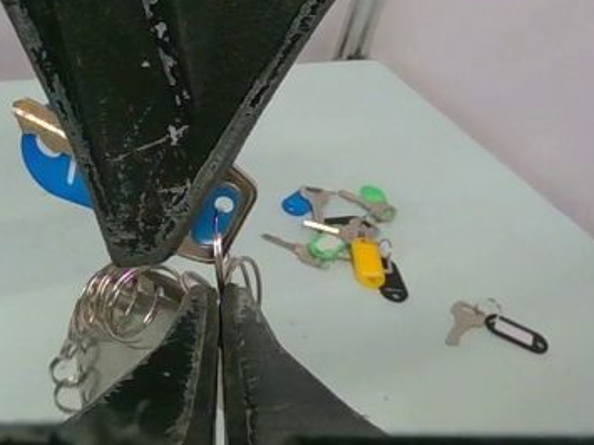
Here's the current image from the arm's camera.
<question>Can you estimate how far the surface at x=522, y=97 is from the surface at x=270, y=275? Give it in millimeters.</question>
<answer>roughly 363 millimeters</answer>
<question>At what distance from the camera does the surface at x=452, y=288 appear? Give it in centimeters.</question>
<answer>The camera is 58.4 centimeters from the surface at x=452, y=288.</answer>
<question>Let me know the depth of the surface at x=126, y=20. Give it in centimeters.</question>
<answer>It's 12.2 centimeters away.</answer>
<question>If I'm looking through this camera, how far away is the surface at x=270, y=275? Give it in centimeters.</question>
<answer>53.9 centimeters.</answer>
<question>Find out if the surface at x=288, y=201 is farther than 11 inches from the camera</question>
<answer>yes</answer>
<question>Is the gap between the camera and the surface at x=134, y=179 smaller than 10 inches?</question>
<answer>yes</answer>
